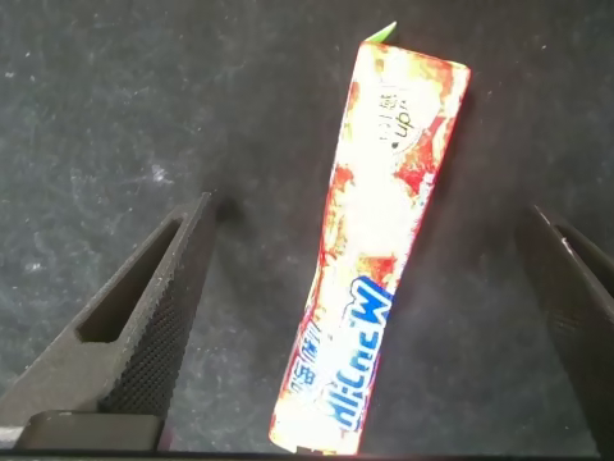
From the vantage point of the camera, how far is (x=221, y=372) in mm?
148

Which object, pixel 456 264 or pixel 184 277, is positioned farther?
pixel 456 264

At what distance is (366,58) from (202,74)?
0.157ft

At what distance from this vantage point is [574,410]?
0.481 ft

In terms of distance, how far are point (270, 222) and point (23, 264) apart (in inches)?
3.22

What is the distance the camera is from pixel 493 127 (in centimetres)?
12.2

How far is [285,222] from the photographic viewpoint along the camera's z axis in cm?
13.3

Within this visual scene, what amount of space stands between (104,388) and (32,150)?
0.09 metres

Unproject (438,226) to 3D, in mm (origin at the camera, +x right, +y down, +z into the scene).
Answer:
(42, -1, 131)

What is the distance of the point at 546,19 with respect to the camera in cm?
11.4

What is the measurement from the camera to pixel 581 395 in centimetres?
9.1

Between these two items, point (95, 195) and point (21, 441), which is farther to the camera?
point (95, 195)

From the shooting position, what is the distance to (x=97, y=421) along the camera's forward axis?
0.216 ft

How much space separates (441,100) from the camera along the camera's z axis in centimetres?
10.6

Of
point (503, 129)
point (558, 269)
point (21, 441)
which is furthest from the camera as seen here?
point (503, 129)

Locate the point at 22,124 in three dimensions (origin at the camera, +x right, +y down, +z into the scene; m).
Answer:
(-0.084, -0.031, 0.129)

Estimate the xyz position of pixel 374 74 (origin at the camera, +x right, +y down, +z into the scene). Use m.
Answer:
(0.017, -0.040, 0.106)

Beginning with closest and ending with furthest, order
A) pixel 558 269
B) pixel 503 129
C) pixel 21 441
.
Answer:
pixel 21 441 < pixel 558 269 < pixel 503 129

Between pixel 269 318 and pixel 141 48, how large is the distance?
0.09 meters

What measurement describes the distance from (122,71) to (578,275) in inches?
5.23

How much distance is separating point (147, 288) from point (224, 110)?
0.192 feet

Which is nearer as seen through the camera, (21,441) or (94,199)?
(21,441)

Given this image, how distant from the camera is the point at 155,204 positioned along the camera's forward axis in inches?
5.24
